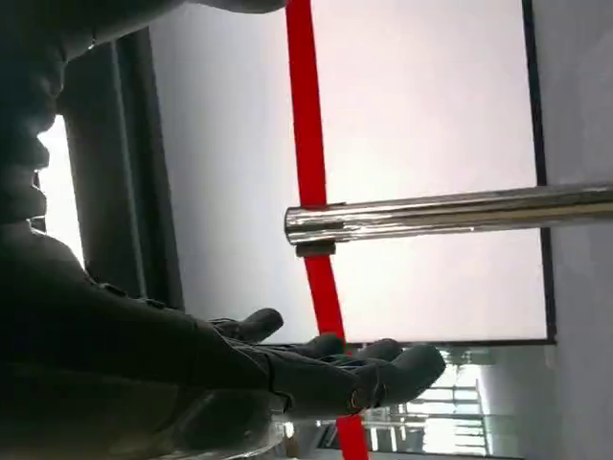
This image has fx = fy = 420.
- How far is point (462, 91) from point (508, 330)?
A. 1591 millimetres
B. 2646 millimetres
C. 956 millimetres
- A
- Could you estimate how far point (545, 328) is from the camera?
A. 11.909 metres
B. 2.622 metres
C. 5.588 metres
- B
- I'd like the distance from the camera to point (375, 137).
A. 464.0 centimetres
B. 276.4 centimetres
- B
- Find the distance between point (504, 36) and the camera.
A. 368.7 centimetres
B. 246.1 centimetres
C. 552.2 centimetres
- B
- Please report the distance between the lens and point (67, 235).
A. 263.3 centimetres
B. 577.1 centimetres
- A
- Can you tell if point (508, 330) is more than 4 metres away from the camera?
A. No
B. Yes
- A
